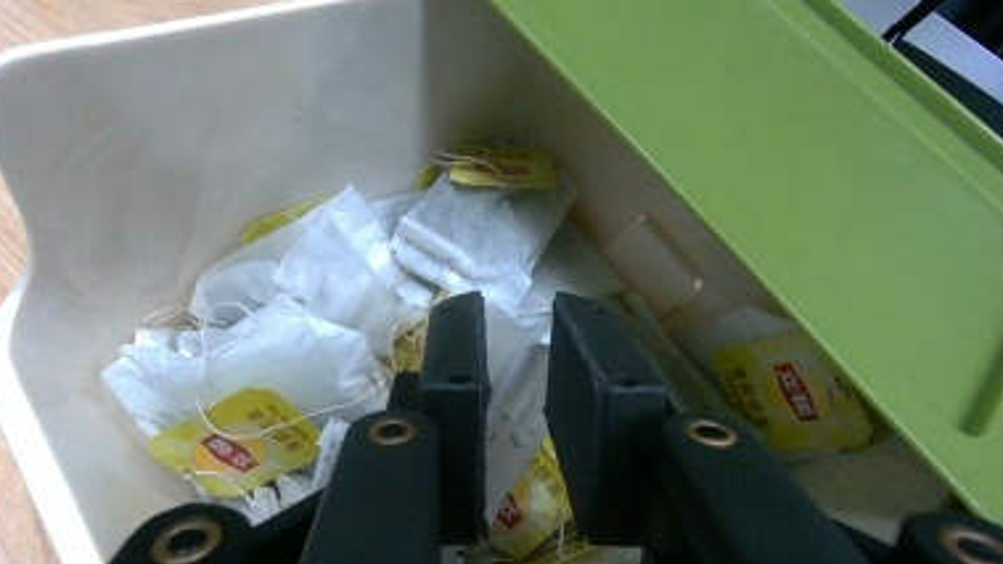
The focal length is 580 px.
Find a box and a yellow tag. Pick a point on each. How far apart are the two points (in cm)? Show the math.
Box: pixel (755, 139), depth ~ 11.6 cm
Yellow tag: pixel (236, 464), depth ~ 12.6 cm
Gap across the image ~ 12.8 cm
Depth gap = 12.6 - 11.6 = 1.0 cm
Distance = sqrt(gap across the image**2 + depth gap**2) = sqrt(12.8**2 + 1.0**2) = 12.8 cm
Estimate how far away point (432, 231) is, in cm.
14.5
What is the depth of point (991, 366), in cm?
10.1
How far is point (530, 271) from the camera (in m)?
0.151
